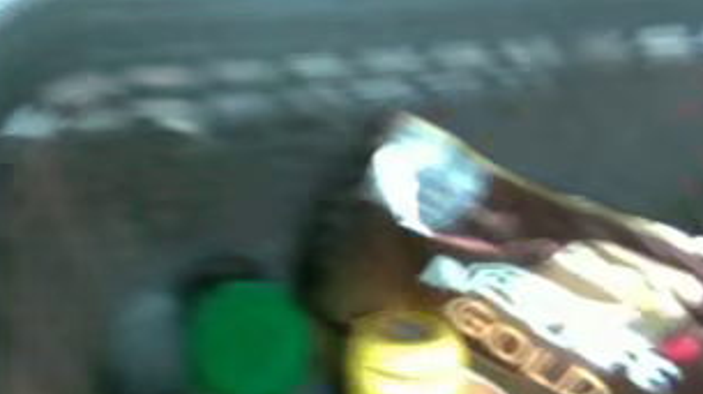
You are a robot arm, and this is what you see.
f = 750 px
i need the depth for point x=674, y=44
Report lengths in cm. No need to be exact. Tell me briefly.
42 cm from the camera.

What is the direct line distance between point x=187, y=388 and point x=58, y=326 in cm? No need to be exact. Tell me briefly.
About 10 cm, straight-line.

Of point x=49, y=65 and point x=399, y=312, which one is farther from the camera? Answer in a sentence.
Point x=399, y=312 is deeper.

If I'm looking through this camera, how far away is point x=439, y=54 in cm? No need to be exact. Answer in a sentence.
It's about 36 cm away.

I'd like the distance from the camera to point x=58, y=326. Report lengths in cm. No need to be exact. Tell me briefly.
Maybe 37 cm.

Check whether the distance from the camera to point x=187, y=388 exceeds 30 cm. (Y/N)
Y.

